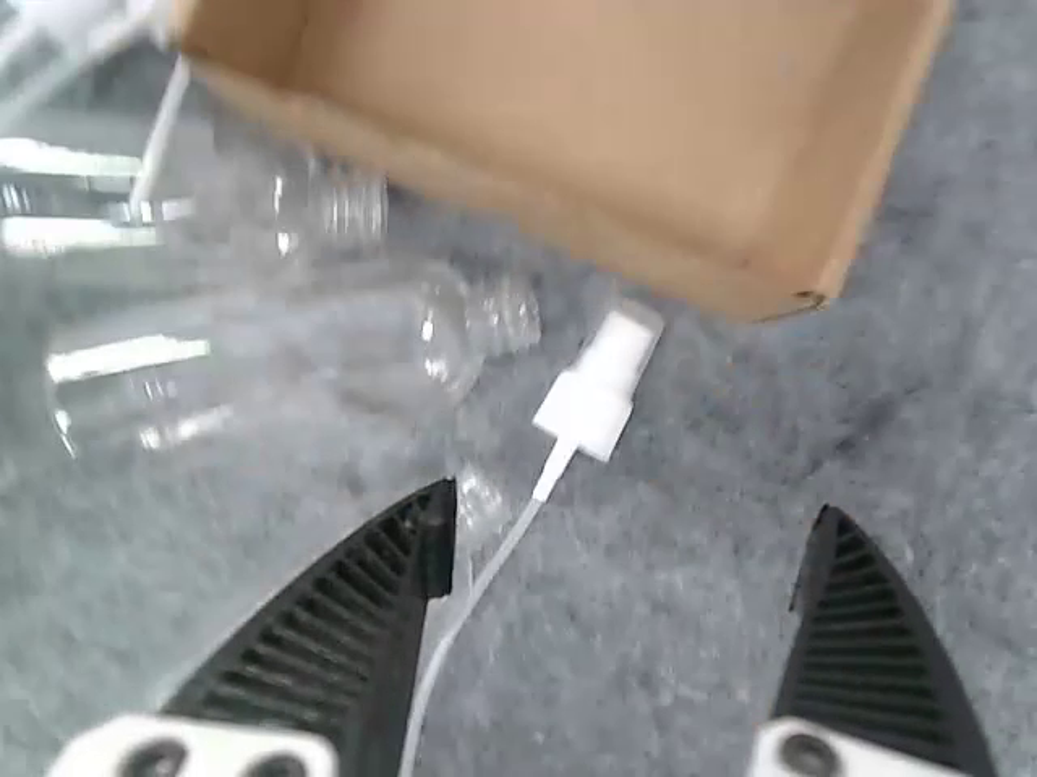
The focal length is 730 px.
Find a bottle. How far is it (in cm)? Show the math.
Location: (394, 335)
Edges: (45, 382), (538, 322)
Apparent size = sqrt((538 - 45)**2 + (382 - 322)**2) = 497 px
True size ~ 14.2 cm
Distance = focal length * true size / apparent size = 730 * 14.2 / 497 = 20.9 cm
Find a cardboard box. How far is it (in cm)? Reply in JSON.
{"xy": [700, 144], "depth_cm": 21.7}
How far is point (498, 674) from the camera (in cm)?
21.2
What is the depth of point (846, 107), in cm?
19.3
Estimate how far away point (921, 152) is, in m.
0.22
